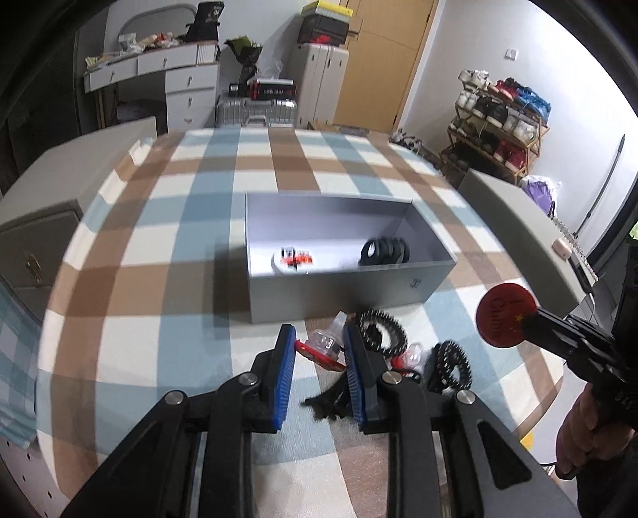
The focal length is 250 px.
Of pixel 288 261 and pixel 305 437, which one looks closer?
pixel 305 437

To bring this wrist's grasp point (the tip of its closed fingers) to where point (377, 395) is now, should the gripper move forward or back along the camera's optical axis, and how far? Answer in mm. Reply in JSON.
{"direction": "back", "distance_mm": 58}

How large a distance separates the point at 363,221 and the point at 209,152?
32.2cm

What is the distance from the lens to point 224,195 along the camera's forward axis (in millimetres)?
301

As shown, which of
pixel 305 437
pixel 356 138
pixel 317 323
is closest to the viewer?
pixel 305 437

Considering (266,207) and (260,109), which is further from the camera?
(260,109)

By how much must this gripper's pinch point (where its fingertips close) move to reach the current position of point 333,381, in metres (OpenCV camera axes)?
(0.011, 0.050, 0.046)

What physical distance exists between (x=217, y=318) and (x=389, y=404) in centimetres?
16.3

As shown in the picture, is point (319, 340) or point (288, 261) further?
point (288, 261)

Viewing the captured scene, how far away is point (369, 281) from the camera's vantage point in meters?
0.183

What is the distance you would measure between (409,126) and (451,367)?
8.468 ft

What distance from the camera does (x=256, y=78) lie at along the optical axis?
1200mm

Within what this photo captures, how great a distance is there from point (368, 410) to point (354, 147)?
1.814 feet

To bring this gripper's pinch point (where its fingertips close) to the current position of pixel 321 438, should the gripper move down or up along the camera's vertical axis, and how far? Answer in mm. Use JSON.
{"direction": "down", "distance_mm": 84}

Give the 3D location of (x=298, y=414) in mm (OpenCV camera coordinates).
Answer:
(-15, 102, 155)

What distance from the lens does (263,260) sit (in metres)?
0.238

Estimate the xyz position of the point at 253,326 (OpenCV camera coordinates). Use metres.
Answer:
(-0.055, 0.045, 0.193)

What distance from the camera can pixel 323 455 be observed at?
0.137 m

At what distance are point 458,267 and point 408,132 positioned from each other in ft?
7.945

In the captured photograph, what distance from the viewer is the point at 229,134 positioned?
0.450 metres

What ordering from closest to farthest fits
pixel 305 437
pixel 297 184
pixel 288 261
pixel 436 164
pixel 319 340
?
pixel 319 340, pixel 305 437, pixel 288 261, pixel 297 184, pixel 436 164

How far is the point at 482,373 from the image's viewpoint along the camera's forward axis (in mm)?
199

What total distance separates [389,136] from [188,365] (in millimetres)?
2615

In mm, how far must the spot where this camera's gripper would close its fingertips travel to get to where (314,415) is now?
74

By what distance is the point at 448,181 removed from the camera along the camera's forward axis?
149.9 cm

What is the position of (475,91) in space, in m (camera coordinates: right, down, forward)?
(1.034, -1.202, 1.046)

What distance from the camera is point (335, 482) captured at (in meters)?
0.124
